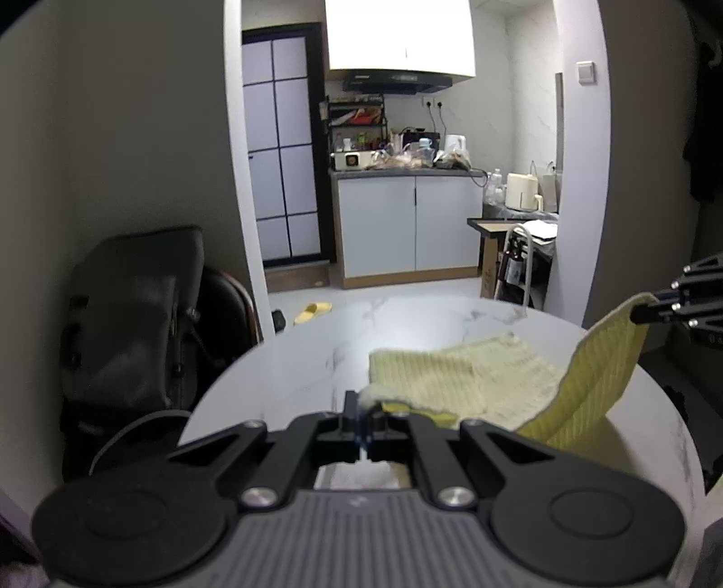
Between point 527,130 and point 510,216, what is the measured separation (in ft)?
2.945

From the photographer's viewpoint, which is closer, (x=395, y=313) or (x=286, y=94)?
(x=395, y=313)

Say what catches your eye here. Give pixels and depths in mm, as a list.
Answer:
- yellow towel (457, 380): 353 mm
- table (307, 358): 414 mm
- kitchen cabinet (407, 226): 2077 mm
- dark bag (131, 312): 554 mm

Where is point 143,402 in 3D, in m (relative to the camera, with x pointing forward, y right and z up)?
(0.528, -0.410, -0.157)

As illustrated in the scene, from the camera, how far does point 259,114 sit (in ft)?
6.614

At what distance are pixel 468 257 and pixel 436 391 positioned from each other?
6.878ft

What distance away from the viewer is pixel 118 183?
2.040 feet

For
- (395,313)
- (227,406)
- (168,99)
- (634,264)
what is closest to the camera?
(227,406)

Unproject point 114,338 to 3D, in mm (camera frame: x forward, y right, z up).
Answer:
(534, -486, -36)

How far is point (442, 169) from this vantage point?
190.4 centimetres

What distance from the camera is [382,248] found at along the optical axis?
6.994 ft

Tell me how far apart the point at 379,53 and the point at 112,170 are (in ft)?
5.832

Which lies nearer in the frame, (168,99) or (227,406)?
(227,406)

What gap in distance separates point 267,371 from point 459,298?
0.329 meters

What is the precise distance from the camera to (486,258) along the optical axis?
1.753 meters

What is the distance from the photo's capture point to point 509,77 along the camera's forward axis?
2033mm

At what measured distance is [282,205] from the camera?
2.391m

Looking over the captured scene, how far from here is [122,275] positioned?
0.575 meters
